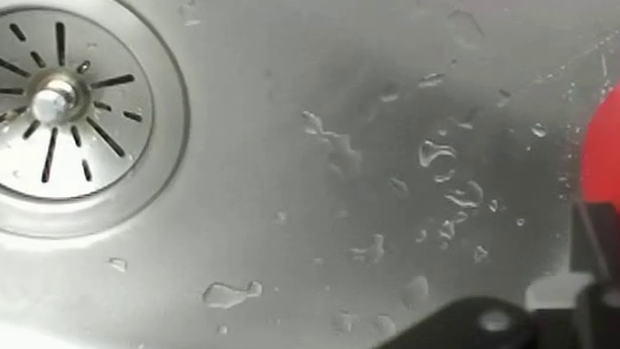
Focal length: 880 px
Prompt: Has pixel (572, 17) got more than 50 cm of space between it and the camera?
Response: no

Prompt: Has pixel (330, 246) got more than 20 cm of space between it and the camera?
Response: yes

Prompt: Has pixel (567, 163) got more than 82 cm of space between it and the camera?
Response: no

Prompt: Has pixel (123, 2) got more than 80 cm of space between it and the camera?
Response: no

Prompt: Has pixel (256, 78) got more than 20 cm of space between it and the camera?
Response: yes

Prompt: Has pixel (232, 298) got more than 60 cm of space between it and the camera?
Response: no

